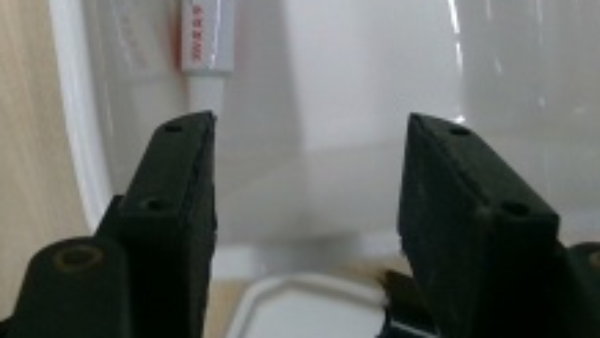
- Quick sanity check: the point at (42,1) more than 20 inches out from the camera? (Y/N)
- N
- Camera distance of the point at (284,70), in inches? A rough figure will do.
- About 10 inches.
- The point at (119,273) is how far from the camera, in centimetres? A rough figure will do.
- It's roughly 7 centimetres from the lens.
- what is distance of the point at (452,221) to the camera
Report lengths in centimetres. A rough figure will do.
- The depth is 8 centimetres.
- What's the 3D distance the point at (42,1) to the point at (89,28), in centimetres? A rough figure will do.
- About 16 centimetres, straight-line.
